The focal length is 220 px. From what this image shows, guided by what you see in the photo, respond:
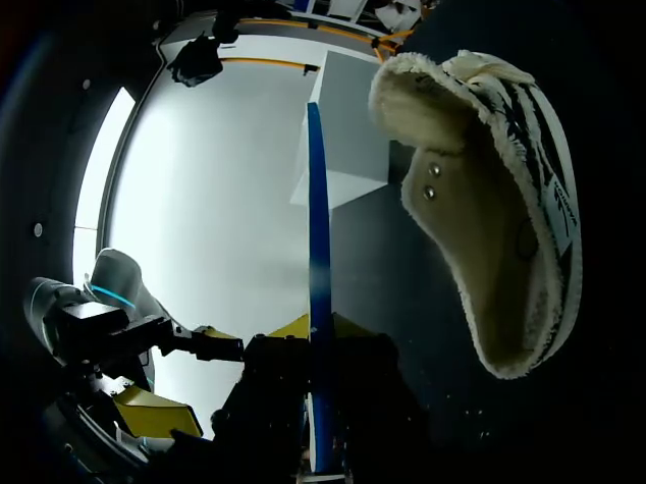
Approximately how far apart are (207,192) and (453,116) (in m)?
1.625

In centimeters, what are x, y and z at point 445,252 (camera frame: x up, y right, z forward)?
(-0.6, 7.6, 11.7)

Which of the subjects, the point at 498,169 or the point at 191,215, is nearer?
the point at 498,169

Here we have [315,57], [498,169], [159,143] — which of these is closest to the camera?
[498,169]

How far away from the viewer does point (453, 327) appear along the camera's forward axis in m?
0.175

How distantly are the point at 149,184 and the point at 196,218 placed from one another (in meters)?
0.564

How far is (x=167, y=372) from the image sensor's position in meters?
1.137

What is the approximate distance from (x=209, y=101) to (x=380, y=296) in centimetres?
199.0

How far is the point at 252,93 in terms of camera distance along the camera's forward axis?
145.9 cm

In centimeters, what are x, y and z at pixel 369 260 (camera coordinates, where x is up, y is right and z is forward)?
(-3.4, 8.7, 39.7)

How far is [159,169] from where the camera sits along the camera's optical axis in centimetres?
129.5

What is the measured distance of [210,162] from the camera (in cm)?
140.0

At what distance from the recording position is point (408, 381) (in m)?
0.221

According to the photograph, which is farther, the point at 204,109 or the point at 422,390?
the point at 204,109

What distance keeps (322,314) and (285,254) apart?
146.9 centimetres

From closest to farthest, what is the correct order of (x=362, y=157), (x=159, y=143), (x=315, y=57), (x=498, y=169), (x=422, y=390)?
1. (x=498, y=169)
2. (x=422, y=390)
3. (x=362, y=157)
4. (x=159, y=143)
5. (x=315, y=57)

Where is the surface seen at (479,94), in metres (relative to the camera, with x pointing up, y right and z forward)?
(0.083, 0.088, 0.075)

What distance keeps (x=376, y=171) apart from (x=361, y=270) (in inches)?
7.72

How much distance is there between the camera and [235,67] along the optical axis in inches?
55.80

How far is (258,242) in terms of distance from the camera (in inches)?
58.53

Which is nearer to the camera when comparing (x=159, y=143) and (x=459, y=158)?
(x=459, y=158)

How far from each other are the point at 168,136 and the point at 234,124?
2.017 ft

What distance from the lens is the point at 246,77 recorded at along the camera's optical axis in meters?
1.443
